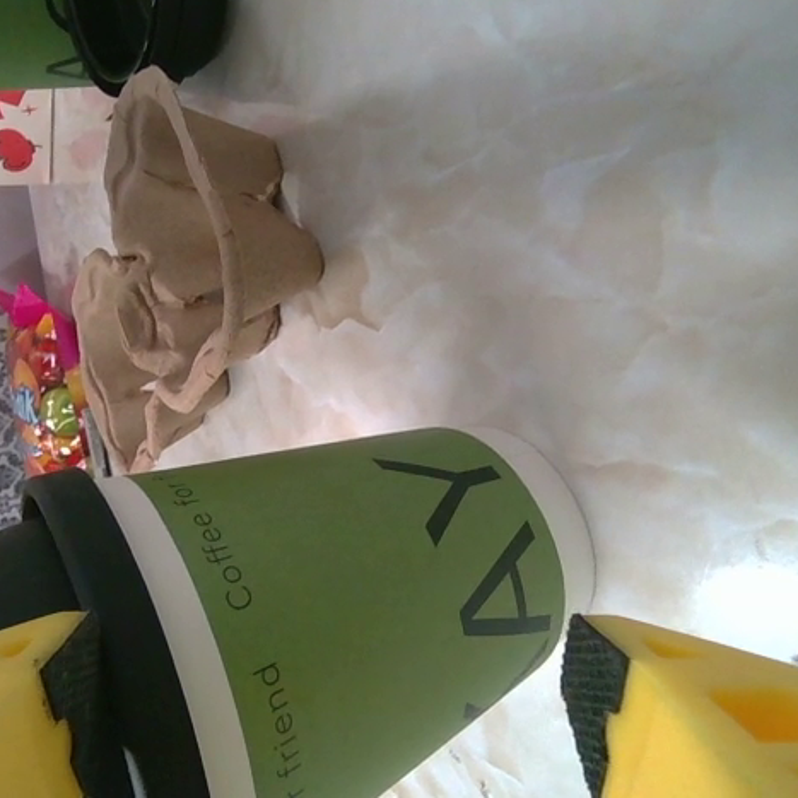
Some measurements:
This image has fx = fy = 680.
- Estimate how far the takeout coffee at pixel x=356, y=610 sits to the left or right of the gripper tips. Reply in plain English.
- 0.1 inches to the right, approximately.
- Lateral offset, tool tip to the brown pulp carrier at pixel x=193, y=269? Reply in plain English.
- About 2.4 inches to the left, I think.
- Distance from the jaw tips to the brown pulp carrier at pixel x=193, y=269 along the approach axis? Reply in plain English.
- 8.2 inches more.
